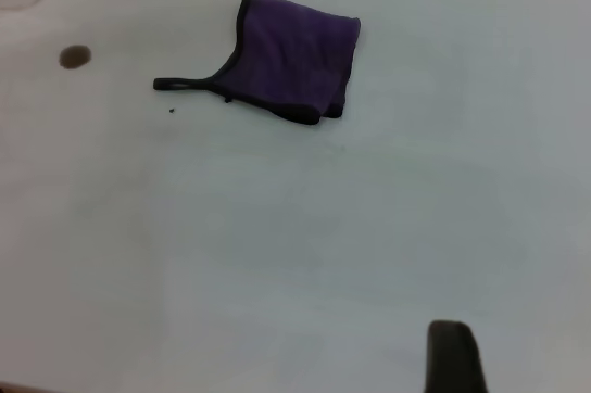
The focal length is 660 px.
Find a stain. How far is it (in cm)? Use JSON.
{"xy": [74, 56], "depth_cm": 59.6}
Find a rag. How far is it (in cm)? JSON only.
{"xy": [293, 54], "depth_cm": 59.6}
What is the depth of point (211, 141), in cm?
55.5
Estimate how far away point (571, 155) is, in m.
0.56
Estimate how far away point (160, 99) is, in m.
0.58
